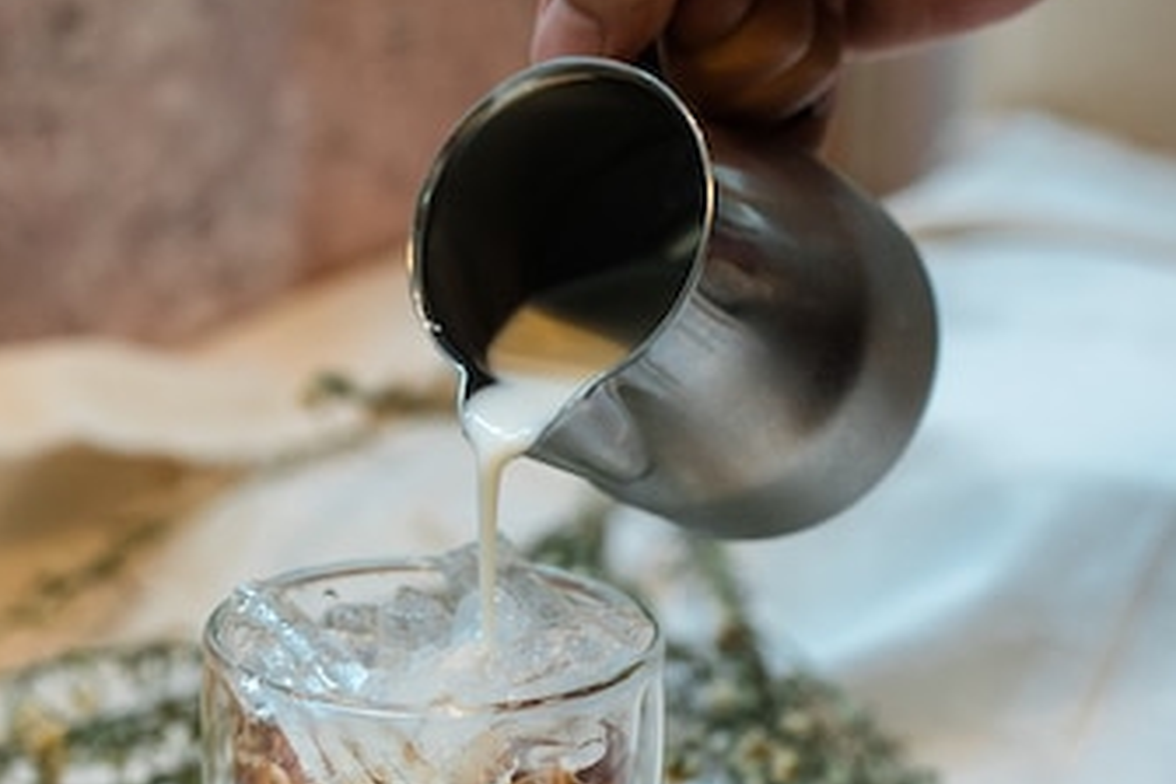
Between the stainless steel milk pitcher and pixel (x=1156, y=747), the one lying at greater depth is pixel (x=1156, y=747).
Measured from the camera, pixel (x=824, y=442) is 0.750 metres away.
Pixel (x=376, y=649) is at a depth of 0.699 metres.
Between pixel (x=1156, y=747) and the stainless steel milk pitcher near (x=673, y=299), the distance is 0.294 metres.
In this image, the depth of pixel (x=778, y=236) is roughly 0.723 metres.
